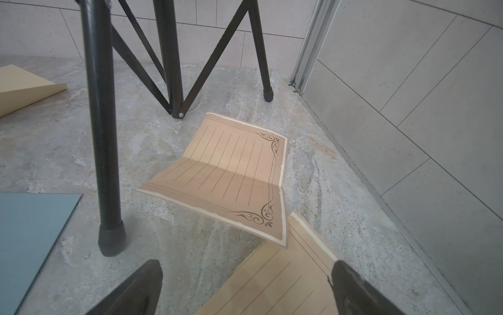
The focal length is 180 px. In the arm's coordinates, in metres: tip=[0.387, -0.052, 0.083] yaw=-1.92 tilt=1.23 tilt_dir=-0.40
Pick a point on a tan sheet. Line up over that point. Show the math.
Tan sheet: at (283, 284)
Going straight down, the gripper lands at: (232, 295)
Offset right in the picture ~ 0.045 m
Offset up in the picture ~ 0.009 m
Picture right, in the arm's axes = (cos(yaw), sin(yaw)) = (cos(-1.92), sin(-1.92)) = (-0.342, -0.940)
Picture up, in the arm's axes = (-sin(yaw), cos(yaw)) = (0.940, -0.342)
Move = offset right * picture right + offset up * picture up = 0.045 * (-0.342, -0.940) + 0.009 * (0.940, -0.342) = (-0.007, -0.045) m
Target = tip + move = (0.387, -0.052) + (-0.007, -0.045) = (0.380, -0.097) m
Distance to move = sqrt((-0.007)**2 + (-0.045)**2) = 0.046 m
Lined up before moving (within 0.02 m)? 0.046 >= 0.02, so no
